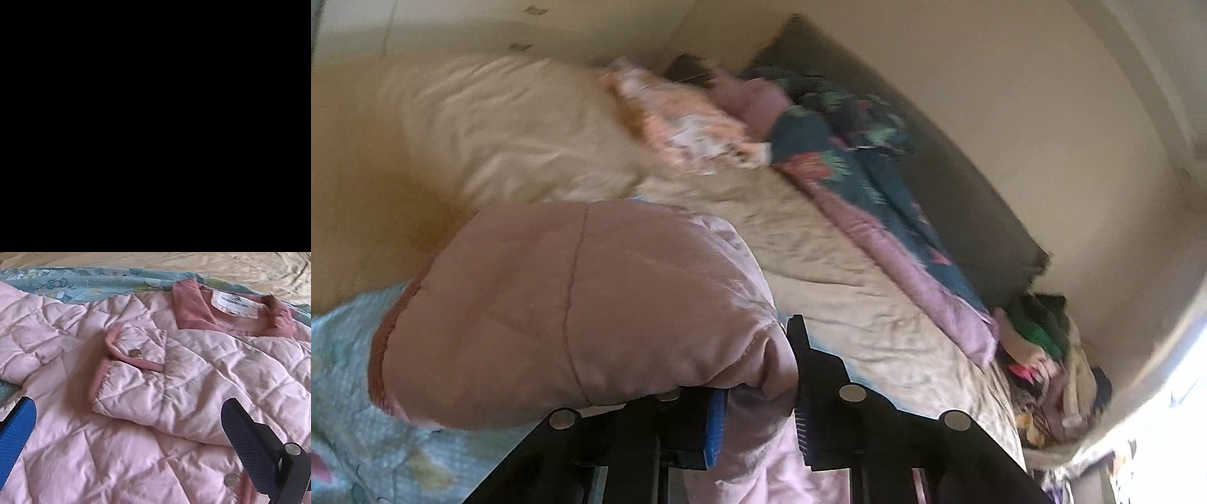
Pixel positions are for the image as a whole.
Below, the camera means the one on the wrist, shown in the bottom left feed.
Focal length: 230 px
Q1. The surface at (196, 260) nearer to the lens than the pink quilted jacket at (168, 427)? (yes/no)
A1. No.

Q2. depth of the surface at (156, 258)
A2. 0.583 m.

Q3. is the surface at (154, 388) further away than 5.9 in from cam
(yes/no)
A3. Yes.

